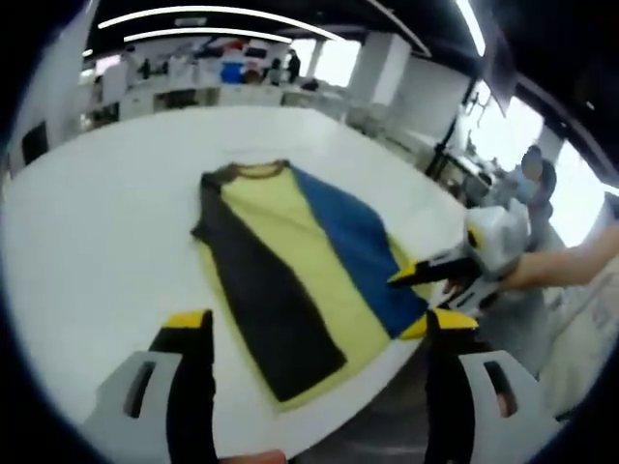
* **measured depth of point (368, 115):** 3.07 m
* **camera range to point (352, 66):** 4.66 m
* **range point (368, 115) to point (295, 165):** 3.22 m
